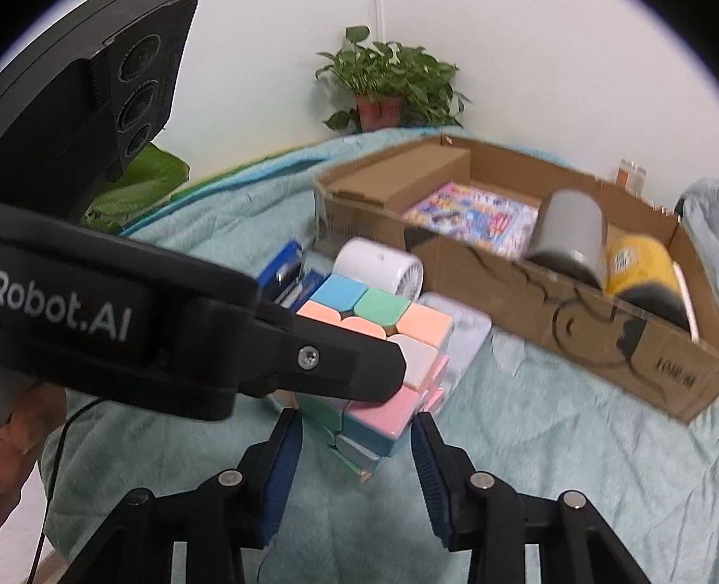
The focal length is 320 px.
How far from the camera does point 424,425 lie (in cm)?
10.1

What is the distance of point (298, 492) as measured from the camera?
0.153m

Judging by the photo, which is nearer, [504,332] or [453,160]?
[504,332]

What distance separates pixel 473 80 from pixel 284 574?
1.163 meters

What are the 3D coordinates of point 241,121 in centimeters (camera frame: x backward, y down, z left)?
(-72.7, -46.2, 30.6)

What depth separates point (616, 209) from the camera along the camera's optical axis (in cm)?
38.1

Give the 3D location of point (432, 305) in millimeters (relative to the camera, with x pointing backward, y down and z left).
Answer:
(-260, 11, -60)

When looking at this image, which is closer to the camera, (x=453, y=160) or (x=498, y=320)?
(x=498, y=320)

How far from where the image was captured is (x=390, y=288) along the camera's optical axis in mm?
233

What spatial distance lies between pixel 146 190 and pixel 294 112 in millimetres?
699

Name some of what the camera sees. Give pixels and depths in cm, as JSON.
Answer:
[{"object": "cube", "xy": [405, 331], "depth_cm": 12.4}]

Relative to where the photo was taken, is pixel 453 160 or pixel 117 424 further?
pixel 453 160

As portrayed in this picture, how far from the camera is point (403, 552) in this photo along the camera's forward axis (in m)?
0.123

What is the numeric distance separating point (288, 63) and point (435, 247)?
2.761ft

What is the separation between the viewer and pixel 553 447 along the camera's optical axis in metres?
0.162

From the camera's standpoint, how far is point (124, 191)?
278mm

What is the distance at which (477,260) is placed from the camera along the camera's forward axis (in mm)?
227

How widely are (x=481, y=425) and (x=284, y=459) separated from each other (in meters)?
0.146
